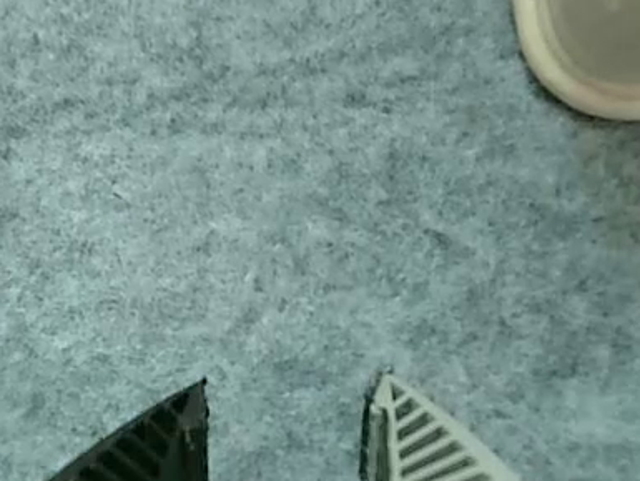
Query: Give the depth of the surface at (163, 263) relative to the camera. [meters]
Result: It's 0.131 m away.
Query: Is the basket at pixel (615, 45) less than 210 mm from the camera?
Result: Yes.
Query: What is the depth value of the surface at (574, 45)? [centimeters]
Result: I'd estimate 12.5 cm.
